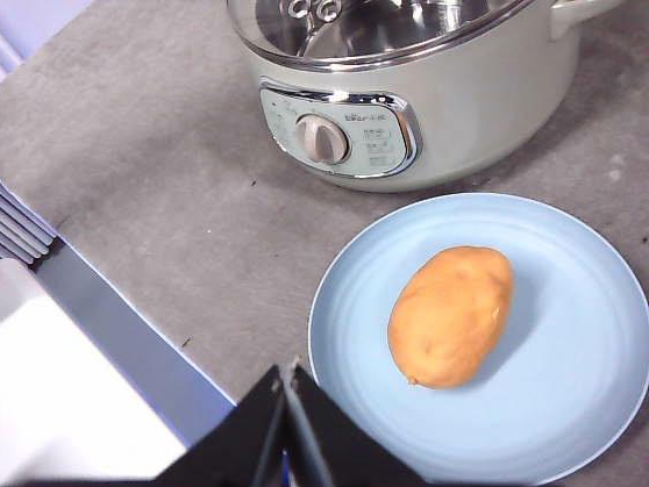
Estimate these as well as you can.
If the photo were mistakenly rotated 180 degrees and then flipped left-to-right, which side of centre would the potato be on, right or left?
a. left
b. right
b
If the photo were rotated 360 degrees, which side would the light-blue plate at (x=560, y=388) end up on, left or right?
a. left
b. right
b
